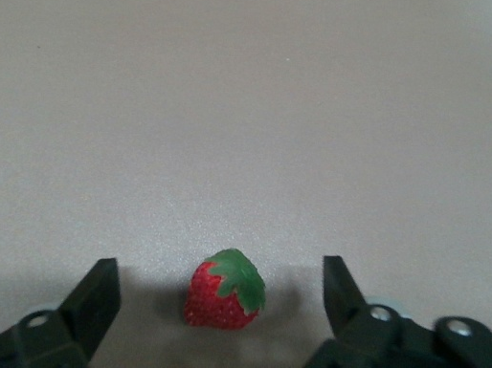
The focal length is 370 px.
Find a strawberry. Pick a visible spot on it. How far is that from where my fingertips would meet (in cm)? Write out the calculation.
Where the fingertips would meet: at (222, 274), depth ≈ 16.4 cm
Strawberry: at (226, 296), depth ≈ 14.7 cm
Ahead = object depth - fingertip depth = 14.7 - 16.4 = -1.7 cm
Right of the fingertips ≈ 0.3 cm
Down from the fingertips ≈ 0.3 cm
Distance = sqrt(ahead^2 + right^2 + down^2) = sqrt((-1.7)^2 + 0.3^2 + 0.3^2) = 1.8 cm
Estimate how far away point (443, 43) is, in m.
0.25
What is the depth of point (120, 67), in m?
0.21
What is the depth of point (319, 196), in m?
0.20
